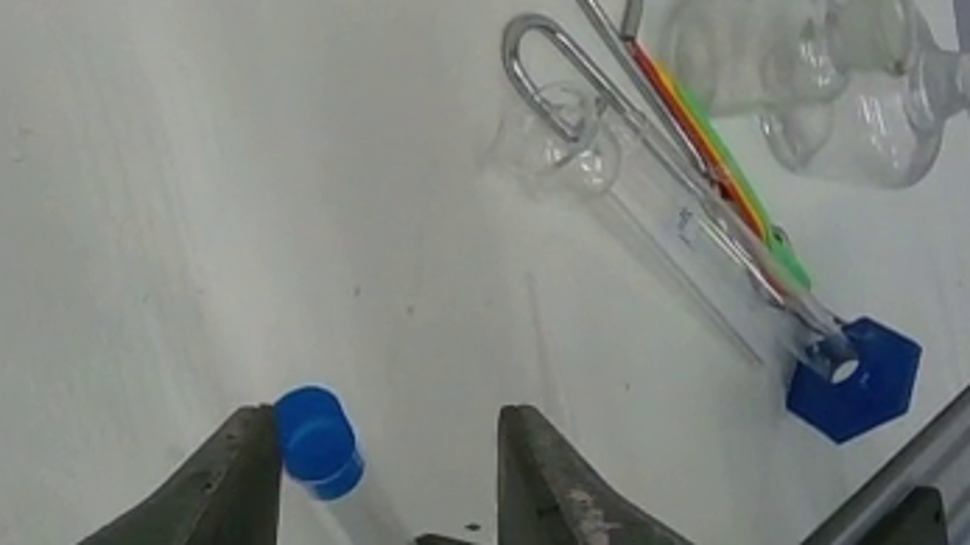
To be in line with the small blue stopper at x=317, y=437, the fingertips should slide one centimetre left.
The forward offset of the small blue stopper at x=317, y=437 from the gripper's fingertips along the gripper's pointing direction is one centimetre.
